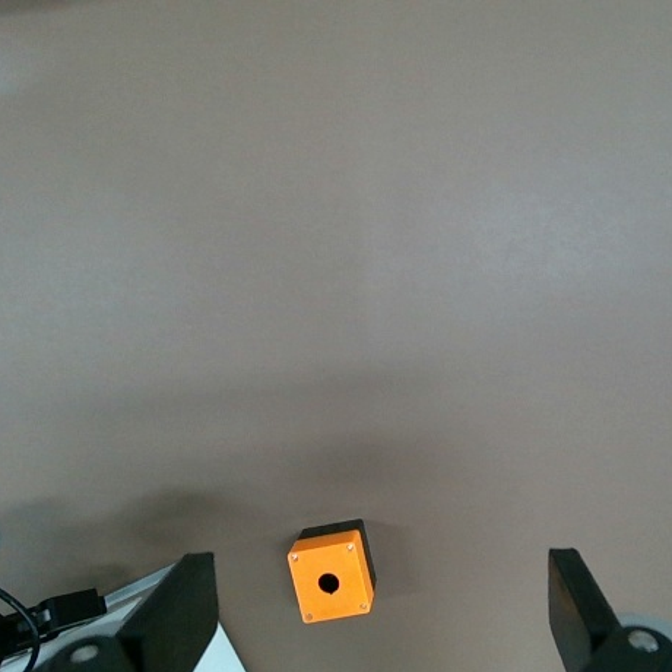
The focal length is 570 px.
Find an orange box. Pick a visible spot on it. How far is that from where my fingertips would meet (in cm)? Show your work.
Where the fingertips would meet: pixel (382, 558), depth ~ 16.4 cm
Orange box: pixel (330, 555), depth ~ 58.2 cm
Ahead = object depth - fingertip depth = 58.2 - 16.4 = 41.8 cm
Right of the fingertips ~ -8.1 cm
Down from the fingertips ~ 15.0 cm
Distance = sqrt(ahead**2 + right**2 + down**2) = sqrt(41.8**2 + (-8.1)**2 + 15.0**2) = 45.1 cm
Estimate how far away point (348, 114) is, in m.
0.59
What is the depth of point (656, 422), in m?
0.61
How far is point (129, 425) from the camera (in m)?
0.64
